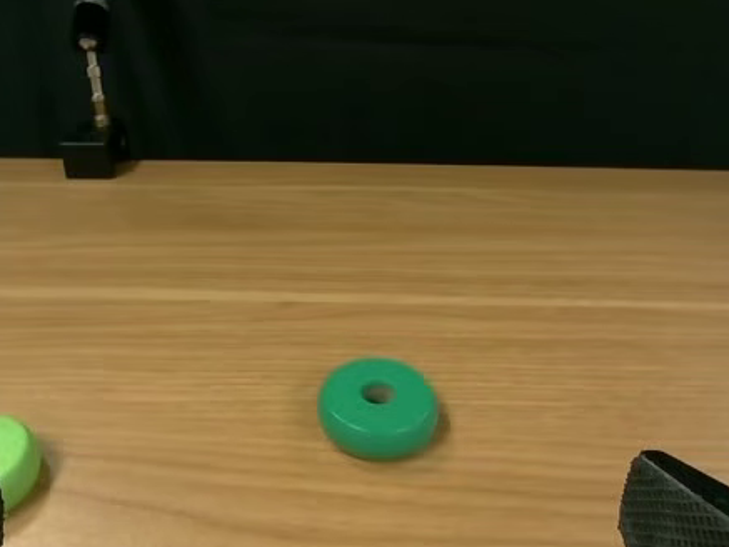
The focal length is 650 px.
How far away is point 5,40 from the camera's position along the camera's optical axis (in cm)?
64.5

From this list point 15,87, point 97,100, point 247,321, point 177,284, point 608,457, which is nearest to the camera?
point 608,457

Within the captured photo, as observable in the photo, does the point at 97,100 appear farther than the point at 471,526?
Yes

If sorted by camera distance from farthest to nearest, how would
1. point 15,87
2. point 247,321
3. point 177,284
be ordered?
1. point 15,87
2. point 177,284
3. point 247,321

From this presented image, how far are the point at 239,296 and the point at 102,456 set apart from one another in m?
0.148

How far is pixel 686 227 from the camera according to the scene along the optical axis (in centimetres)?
53.2

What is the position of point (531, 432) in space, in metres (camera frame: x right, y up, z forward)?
(0.082, -0.079, 0.332)

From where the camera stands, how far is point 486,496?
0.297 m

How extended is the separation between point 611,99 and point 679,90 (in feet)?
0.225

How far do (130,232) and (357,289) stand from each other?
189 millimetres

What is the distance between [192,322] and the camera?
0.395 m

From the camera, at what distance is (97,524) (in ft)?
0.885

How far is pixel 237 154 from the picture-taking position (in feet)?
2.409

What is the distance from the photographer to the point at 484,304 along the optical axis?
1.402 ft

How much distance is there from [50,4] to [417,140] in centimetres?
41.2

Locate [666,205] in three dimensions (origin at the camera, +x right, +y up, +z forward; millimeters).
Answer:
(254, 58, 568)

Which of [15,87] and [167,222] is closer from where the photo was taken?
[167,222]

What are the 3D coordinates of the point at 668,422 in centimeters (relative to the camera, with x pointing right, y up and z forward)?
(15.3, -7.6, 34.4)

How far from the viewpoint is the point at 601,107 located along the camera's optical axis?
2.314 feet

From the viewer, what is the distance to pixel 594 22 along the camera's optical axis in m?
0.661

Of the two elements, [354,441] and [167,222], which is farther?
[167,222]

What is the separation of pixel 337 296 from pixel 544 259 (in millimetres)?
158

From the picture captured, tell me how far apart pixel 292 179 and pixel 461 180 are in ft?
0.500
